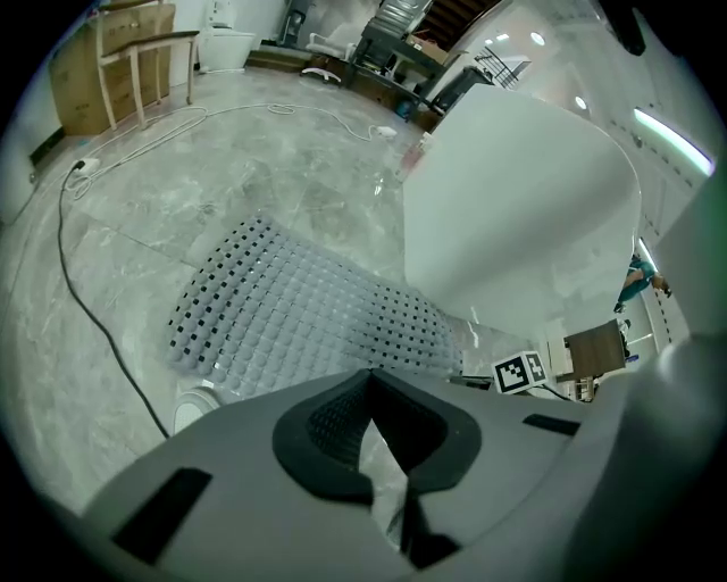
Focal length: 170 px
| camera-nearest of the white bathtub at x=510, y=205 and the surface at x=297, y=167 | The white bathtub at x=510, y=205. |
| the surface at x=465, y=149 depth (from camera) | 402 mm. |
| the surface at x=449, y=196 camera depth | 434 mm. |
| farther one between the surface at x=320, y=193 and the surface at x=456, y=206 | The surface at x=320, y=193. |
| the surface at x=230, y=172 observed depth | 385 mm. |
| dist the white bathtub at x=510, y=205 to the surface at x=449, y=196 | 208 mm. |
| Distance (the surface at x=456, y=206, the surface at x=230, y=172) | 663 mm. |
